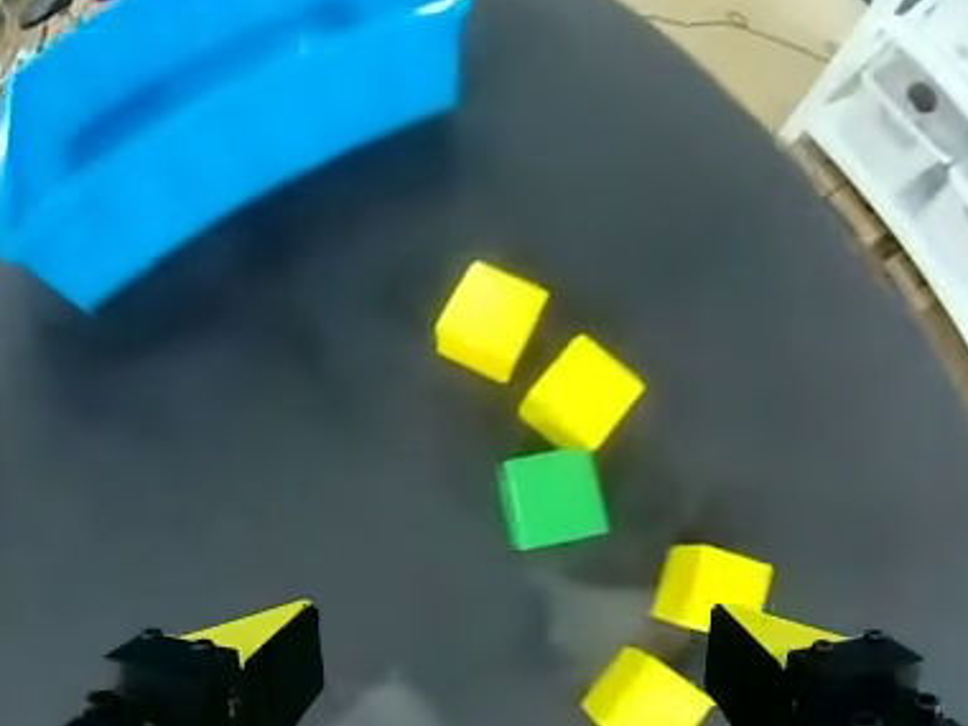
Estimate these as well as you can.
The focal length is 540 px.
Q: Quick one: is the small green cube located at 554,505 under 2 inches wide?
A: yes
